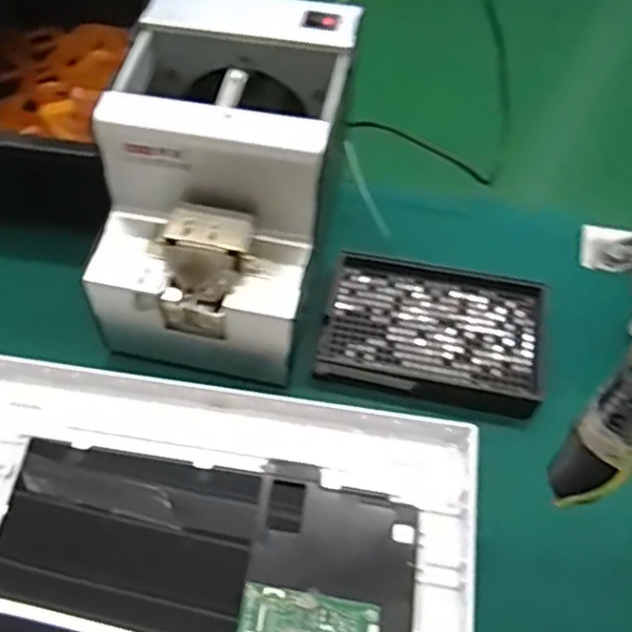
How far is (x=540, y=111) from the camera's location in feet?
2.825

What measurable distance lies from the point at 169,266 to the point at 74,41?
37.3cm

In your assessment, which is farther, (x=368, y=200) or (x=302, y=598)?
(x=368, y=200)

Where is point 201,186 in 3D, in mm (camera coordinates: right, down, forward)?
(-66, -71, 393)

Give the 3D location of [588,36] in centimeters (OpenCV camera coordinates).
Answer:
(28.0, -29.0, 83.3)

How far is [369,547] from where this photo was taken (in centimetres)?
37.6

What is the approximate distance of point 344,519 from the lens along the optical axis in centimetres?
38.1

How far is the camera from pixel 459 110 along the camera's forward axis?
87.6cm

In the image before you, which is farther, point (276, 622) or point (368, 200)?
point (368, 200)

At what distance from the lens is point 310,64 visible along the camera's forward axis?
1.375 feet

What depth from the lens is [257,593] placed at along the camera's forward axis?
0.348m

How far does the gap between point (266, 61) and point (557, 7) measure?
52.9cm

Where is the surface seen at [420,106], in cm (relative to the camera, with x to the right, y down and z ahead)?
(11.5, -24.1, 88.2)

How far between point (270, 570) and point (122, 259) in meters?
0.192

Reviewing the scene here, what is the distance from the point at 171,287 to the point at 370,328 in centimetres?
14.0

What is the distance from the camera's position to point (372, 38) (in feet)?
2.815

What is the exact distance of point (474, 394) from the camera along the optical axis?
17.64 inches

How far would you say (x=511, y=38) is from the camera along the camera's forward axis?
33.36 inches

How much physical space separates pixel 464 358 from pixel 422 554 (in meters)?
0.133

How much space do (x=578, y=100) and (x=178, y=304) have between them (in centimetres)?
62.1

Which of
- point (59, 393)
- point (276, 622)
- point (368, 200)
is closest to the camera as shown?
point (276, 622)

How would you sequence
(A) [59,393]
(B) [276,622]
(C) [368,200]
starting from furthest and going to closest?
1. (C) [368,200]
2. (A) [59,393]
3. (B) [276,622]
